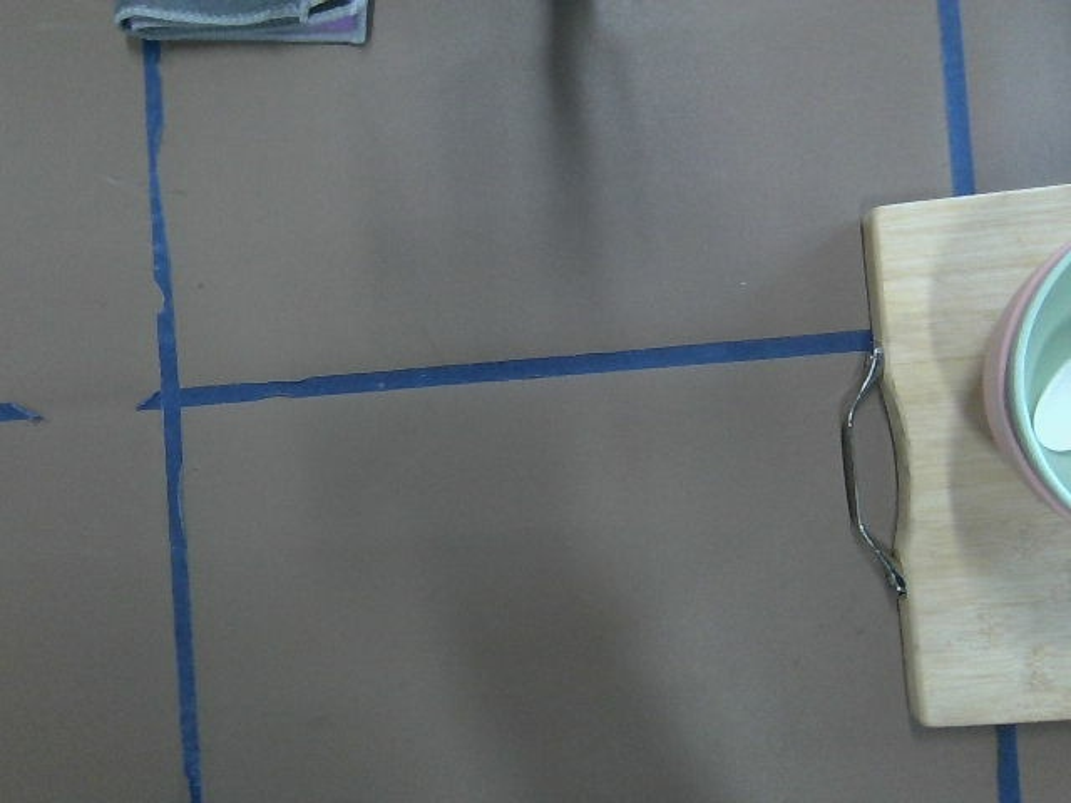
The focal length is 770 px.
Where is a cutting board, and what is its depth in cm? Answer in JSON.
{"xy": [983, 551], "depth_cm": 34.9}
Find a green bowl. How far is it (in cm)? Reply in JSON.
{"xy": [1028, 350], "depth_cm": 30.6}
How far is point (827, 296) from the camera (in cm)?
37.2
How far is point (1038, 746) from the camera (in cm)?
35.9
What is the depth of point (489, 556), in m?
0.39
